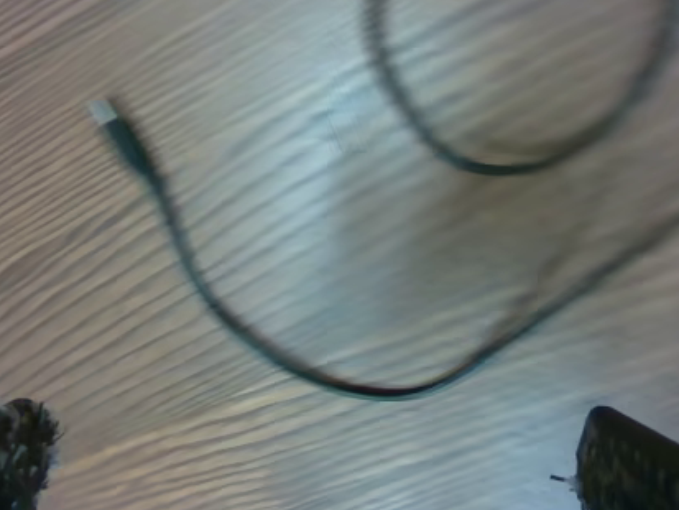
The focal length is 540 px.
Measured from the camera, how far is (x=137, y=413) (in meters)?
0.301

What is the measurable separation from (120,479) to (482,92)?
291 mm

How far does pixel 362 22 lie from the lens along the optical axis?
23.5 cm

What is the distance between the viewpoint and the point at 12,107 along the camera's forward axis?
26.9 cm

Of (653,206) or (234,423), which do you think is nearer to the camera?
(653,206)

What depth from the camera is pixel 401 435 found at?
0.280 m

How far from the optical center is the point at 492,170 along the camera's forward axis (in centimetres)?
24.2

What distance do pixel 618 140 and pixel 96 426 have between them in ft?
1.020

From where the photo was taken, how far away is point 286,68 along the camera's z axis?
0.244 metres

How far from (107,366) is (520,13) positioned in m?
0.274

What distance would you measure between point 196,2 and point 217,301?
0.481 feet

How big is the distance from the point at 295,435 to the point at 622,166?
207 millimetres

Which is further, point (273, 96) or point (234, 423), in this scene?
point (234, 423)

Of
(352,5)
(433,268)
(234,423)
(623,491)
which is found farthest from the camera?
(234,423)

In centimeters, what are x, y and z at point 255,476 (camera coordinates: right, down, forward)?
(-4.7, 12.3, 29.9)

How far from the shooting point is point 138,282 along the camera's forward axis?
0.281m

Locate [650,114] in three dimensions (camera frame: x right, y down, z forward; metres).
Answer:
(0.132, -0.060, 0.228)

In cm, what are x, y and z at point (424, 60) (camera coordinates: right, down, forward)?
(3.8, -8.7, 23.5)

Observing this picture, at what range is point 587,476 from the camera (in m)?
0.097

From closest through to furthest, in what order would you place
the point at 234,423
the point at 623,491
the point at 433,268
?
the point at 623,491, the point at 433,268, the point at 234,423

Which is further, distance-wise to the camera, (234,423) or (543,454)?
(234,423)

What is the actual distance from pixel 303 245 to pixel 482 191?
0.291 feet

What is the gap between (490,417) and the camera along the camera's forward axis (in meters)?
0.270
